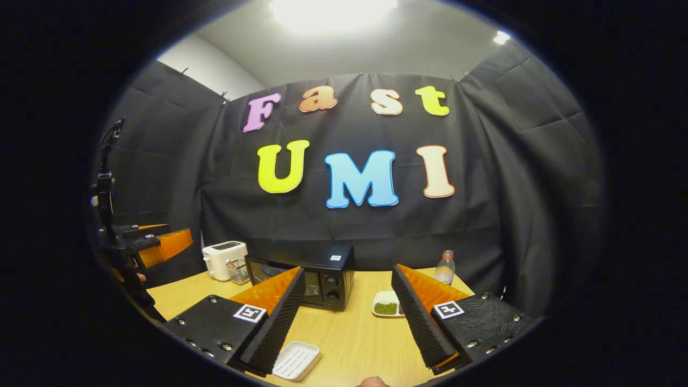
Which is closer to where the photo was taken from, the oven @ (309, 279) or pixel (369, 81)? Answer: The oven @ (309, 279)
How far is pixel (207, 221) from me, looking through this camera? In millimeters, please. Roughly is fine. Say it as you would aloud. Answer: Eight hundred ninety-five millimetres
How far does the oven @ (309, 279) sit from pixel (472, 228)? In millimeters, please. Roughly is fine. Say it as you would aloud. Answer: Seven hundred sixty-two millimetres
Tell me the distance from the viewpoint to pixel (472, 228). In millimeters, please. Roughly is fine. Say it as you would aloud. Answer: Six hundred sixty-seven millimetres
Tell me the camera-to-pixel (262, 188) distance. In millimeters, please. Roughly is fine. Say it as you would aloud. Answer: Eight hundred sixty-seven millimetres
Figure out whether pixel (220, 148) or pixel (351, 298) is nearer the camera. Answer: Pixel (351, 298)
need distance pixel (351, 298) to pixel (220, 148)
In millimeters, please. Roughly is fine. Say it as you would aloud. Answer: One thousand two hundred forty-eight millimetres
